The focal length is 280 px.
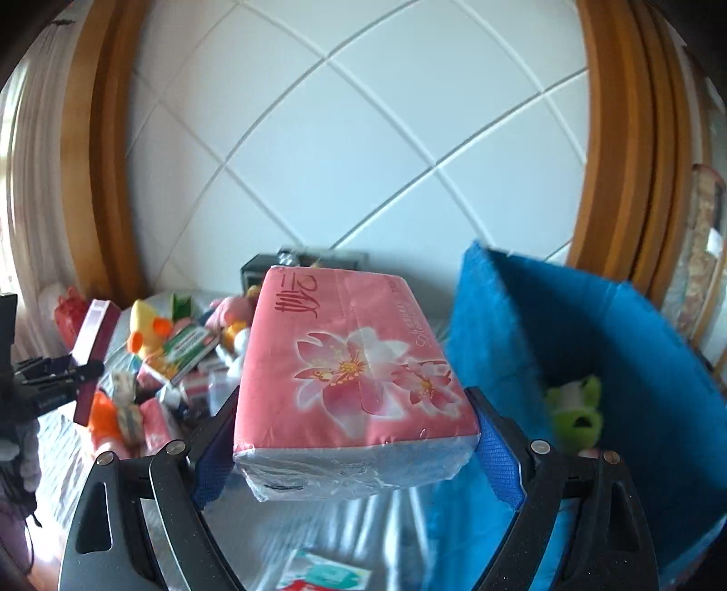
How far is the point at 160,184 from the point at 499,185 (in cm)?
100.0

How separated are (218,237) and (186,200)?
162mm

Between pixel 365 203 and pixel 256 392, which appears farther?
pixel 365 203

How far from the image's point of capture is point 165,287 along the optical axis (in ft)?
2.765

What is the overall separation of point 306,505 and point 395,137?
774mm

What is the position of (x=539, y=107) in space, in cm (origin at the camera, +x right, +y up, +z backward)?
(47.2, 52.6, -48.4)

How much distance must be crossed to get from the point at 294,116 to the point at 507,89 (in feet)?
1.842

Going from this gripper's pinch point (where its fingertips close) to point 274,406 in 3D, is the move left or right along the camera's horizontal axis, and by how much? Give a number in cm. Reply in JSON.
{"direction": "left", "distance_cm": 3.0}

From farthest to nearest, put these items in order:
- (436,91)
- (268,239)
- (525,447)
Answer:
1. (268,239)
2. (436,91)
3. (525,447)

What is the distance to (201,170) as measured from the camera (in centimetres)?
63.8

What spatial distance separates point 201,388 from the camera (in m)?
0.392

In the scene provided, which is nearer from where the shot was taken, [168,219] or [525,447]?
[525,447]

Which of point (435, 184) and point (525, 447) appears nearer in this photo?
point (525, 447)

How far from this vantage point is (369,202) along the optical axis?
694mm

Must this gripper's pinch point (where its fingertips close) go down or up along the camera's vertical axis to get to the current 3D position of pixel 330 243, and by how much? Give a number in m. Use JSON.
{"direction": "up", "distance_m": 0.210}

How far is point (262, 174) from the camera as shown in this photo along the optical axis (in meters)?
0.657

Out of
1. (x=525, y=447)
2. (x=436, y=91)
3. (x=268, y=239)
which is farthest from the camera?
(x=268, y=239)

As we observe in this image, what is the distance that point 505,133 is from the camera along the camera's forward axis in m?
0.554

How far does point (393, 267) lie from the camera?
78.5 centimetres

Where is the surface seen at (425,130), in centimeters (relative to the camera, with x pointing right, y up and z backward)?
(16.0, 43.7, -58.6)

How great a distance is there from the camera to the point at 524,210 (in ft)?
2.150

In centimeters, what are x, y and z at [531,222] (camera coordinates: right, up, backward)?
(49.0, 24.1, -66.8)

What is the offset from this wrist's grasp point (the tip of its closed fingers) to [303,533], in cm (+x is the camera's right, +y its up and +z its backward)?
(-7.8, -26.8, -14.8)

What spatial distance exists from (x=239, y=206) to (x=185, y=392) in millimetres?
537

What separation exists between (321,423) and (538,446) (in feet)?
0.237

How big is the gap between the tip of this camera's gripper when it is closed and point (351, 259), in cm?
64.3

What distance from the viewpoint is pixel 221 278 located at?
0.821m
